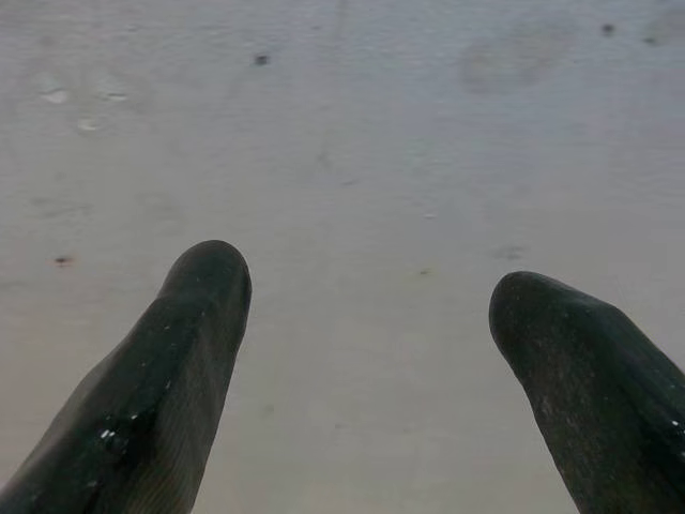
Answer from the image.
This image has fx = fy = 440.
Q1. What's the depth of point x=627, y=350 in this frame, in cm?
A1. 6.6 centimetres

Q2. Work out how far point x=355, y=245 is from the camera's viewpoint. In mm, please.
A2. 356 millimetres

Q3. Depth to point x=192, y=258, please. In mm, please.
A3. 92 millimetres

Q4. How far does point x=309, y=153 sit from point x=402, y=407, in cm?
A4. 29.1 centimetres

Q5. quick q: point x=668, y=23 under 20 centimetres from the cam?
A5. No

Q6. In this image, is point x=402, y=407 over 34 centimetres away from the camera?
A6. Yes

